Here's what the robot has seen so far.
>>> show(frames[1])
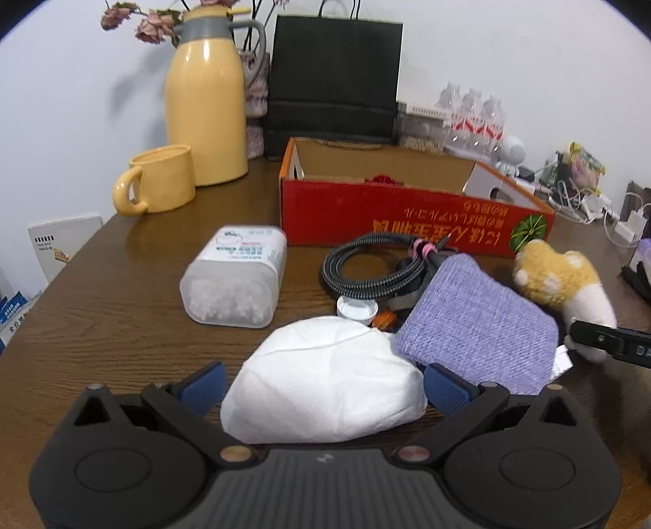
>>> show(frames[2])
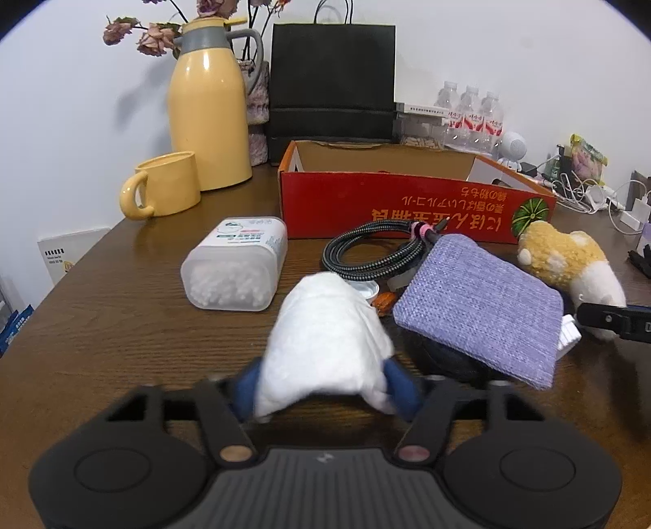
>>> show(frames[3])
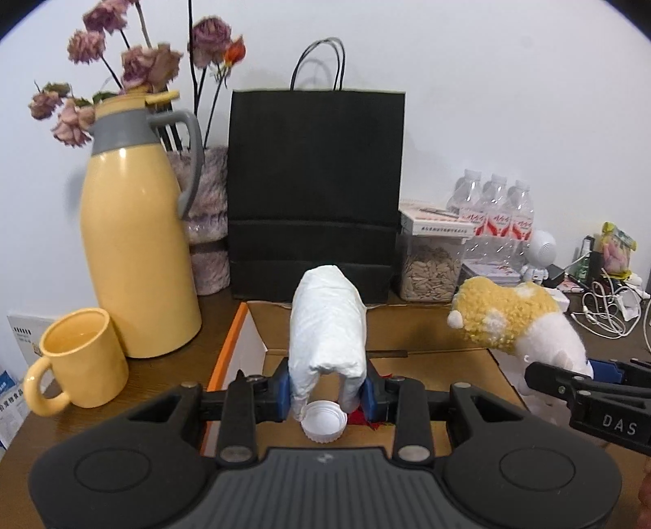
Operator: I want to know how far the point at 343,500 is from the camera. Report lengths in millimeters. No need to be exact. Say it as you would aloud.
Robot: Forty-seven millimetres
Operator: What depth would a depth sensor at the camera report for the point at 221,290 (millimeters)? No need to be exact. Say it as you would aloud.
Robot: Four hundred ninety-four millimetres
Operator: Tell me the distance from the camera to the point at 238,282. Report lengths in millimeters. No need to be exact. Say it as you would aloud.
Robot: Four hundred sixty-seven millimetres
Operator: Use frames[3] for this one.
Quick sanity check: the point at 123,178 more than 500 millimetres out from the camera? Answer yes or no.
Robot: No
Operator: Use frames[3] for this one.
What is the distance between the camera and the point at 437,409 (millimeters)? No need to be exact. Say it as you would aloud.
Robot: Ninety-seven millimetres
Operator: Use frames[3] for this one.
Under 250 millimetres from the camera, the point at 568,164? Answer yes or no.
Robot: No
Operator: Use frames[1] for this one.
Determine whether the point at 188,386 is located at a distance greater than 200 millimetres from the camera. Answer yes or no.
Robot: No
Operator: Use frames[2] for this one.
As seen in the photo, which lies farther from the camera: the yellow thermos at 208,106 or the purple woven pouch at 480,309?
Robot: The yellow thermos
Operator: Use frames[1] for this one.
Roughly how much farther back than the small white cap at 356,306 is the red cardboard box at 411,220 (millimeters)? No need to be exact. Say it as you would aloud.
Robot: Sixty-three millimetres
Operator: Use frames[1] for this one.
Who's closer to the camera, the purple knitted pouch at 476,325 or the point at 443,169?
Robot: The purple knitted pouch at 476,325
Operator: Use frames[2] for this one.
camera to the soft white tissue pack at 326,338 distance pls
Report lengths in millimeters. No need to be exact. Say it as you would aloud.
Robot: One hundred thirty millimetres
